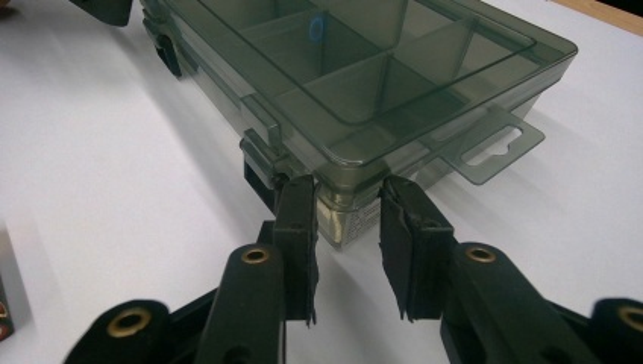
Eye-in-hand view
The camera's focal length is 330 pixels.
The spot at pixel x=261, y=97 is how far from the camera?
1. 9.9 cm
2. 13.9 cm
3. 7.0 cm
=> 1.
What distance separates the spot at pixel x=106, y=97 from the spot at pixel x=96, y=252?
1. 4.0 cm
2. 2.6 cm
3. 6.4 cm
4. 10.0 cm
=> 4.
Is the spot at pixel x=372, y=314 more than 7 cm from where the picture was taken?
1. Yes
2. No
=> 1.
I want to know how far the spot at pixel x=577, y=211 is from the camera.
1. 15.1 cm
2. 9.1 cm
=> 1.
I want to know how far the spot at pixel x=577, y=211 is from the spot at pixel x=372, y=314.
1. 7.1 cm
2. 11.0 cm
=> 2.
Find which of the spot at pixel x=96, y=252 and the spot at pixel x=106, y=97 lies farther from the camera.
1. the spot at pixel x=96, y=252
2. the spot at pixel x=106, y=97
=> 2.
